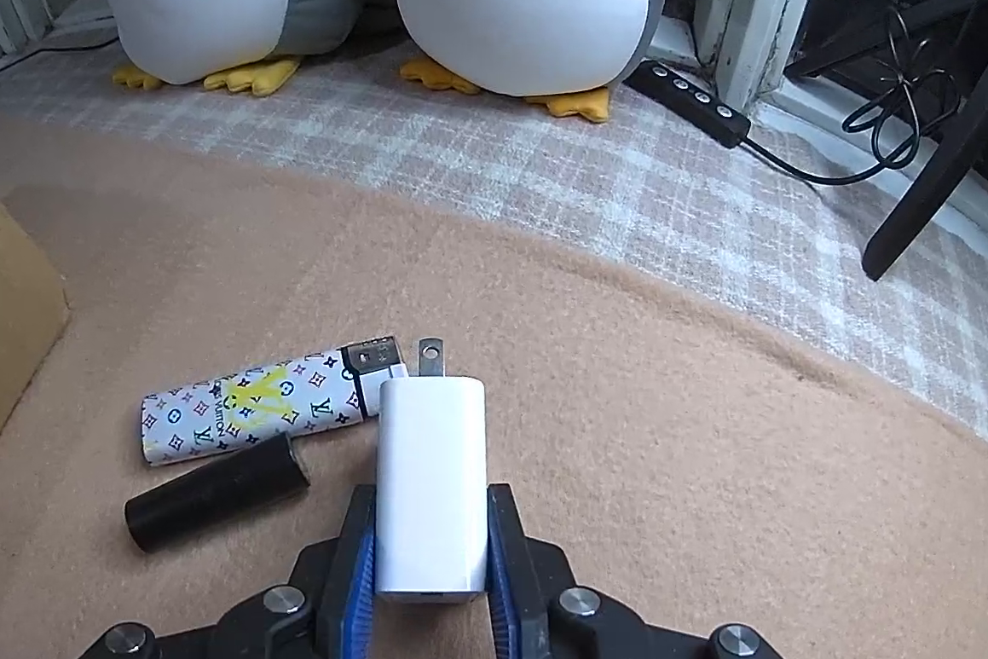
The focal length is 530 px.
> If you widened the canvas to add room next to the white charger on the side away from the black cylinder @ (259, 474), which edge would you extend, left or right?
1) right 2) left
1
> If you numbered the white charger and the black cylinder @ (259, 474) from right to left, which would get number 1: the white charger or the black cylinder @ (259, 474)?
1) the white charger 2) the black cylinder
1
> Would taping a card over the left half of the image leave the patterned lighter mostly uncovered?
1) yes 2) no
2
